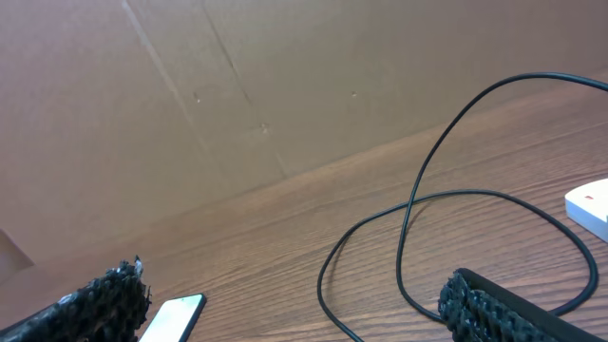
Pointing the fingers straight at the phone at (172,324) calls for a shift of 168 millimeters left and 276 millimeters down.
To reach the white adapter at (587,198), the hand has to go right.
To be level with the white adapter at (587,198), the gripper must still advance 171 millimeters.
Projected onto the approach axis, the distance from the fingertips to the phone at (172,324) comes to 204 millimeters.
